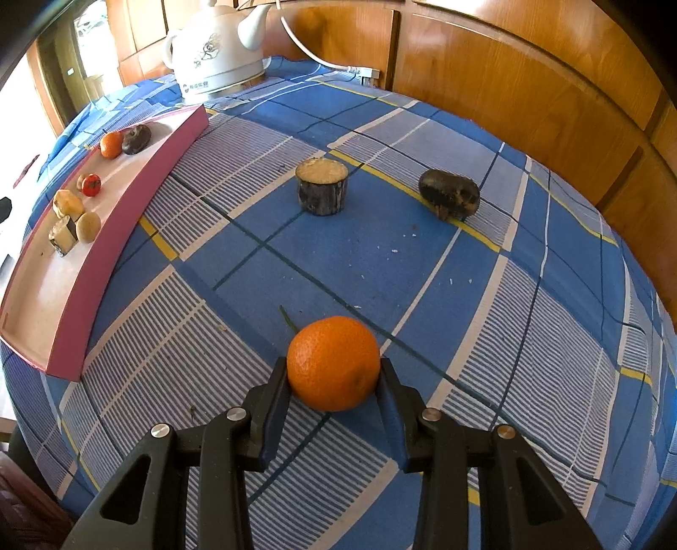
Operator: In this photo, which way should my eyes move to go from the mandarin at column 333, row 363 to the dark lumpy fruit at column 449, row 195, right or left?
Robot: right
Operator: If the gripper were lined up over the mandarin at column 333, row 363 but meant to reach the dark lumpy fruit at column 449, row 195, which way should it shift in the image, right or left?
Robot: right
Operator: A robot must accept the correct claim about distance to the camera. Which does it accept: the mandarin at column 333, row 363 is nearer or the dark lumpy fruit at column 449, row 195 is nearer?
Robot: the mandarin is nearer
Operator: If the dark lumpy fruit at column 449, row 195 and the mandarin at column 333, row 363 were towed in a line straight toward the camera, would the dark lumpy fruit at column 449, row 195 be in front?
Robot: no
